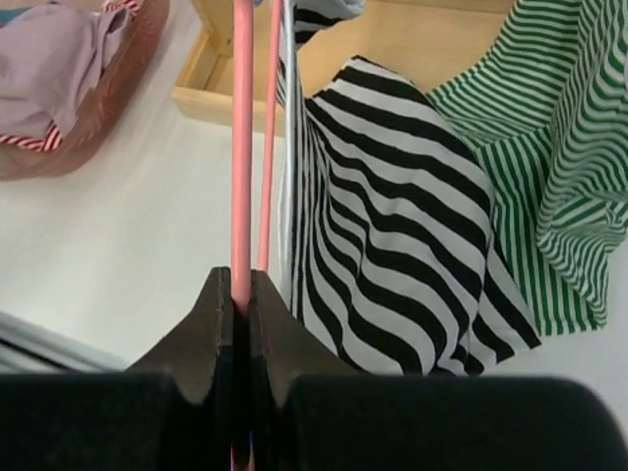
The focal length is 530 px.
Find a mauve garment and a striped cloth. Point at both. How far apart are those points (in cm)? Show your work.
Mauve garment: at (26, 69), depth: about 64.1 cm
Striped cloth: at (552, 65), depth: about 54.9 cm
Gap in the image plane: about 59.4 cm
Depth gap = 64.1 - 54.9 = 9.2 cm
Straight-line distance = sqrt(gap in the image plane^2 + depth gap^2) = sqrt(59.4^2 + 9.2^2) = 60.1 cm
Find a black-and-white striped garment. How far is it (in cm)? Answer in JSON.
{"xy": [450, 313], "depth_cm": 49.7}
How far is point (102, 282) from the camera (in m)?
0.639
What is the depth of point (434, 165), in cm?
55.0
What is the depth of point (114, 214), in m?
0.673
